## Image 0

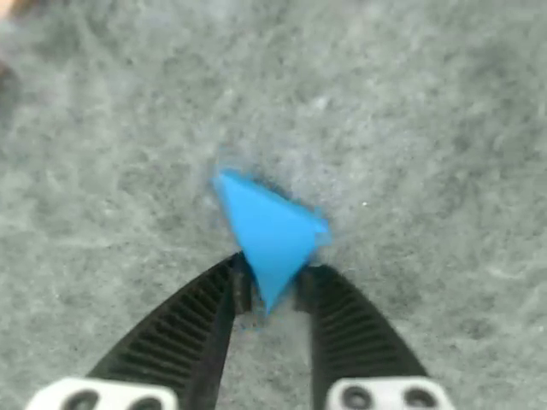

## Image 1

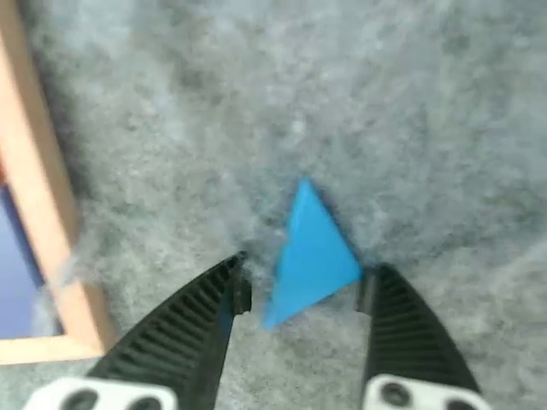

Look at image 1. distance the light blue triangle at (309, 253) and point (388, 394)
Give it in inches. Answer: That's roughly 1.8 in.
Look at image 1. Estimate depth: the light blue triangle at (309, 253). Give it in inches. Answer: Somewhere near 4.4 in.
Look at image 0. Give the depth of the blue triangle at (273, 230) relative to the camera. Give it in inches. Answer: About 4.1 in.
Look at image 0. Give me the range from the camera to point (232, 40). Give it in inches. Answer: Somewhere near 3.6 in.
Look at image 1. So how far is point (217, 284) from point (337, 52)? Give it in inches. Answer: Approximately 2.7 in.
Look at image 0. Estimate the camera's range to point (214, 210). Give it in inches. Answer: I'd estimate 4.3 in.
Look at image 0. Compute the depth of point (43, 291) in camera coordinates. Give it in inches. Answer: Approximately 4.5 in.
